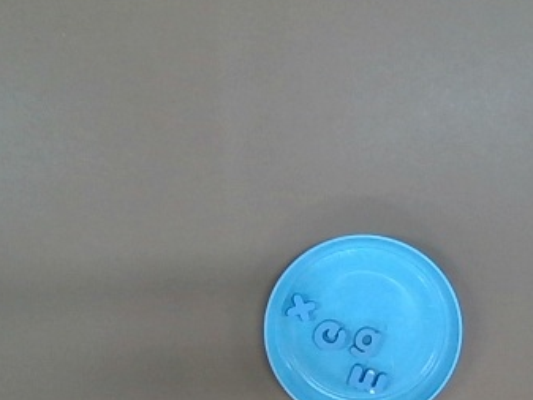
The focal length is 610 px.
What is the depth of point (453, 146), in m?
0.602
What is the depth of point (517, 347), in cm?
63.5
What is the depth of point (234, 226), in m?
0.621
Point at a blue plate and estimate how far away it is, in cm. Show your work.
Location: (364, 328)
Endpoints: (264, 331), (461, 331)
Size in the image = 461 - 264 = 197 px
Actual size ~ 19.7 cm
Distance from the camera = focal length * actual size / size in the image = 610 * 19.7 / 197 = 61.0 cm
